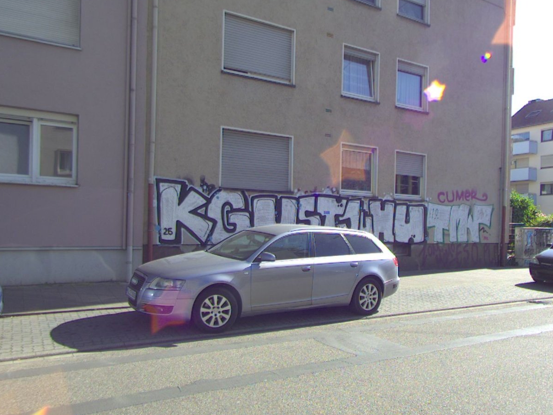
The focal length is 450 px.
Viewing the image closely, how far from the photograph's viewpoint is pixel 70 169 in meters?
9.73

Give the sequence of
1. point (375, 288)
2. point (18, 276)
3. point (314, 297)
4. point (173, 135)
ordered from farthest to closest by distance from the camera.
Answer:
1. point (173, 135)
2. point (18, 276)
3. point (375, 288)
4. point (314, 297)

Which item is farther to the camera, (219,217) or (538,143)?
(538,143)

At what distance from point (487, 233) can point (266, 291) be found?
12.4 meters

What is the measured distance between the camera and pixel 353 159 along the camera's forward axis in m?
13.6

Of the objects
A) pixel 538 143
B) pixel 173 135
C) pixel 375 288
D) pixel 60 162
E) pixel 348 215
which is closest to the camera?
pixel 375 288

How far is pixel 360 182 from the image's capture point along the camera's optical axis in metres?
13.9

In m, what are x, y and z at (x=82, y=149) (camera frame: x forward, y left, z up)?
(9.58, 4.06, 1.16)

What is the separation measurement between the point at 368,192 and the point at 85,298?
342 inches

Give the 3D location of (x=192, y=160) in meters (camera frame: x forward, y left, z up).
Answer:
(10.85, 2.00, 1.07)

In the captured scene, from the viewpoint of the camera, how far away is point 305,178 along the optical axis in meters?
12.5

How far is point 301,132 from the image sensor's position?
12438 millimetres

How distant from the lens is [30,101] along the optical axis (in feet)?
30.1

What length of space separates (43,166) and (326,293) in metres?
6.41

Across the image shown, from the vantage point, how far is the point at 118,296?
26.4ft

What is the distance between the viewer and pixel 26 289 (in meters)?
8.41

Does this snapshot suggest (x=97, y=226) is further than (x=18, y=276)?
Yes

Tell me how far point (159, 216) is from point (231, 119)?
9.59 ft

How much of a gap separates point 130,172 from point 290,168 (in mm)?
4219

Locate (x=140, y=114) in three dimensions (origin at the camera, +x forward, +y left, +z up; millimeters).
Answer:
(10242, 3037, 2006)

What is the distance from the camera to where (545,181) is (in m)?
48.3

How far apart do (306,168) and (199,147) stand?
310 centimetres

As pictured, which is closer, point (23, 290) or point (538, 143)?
point (23, 290)
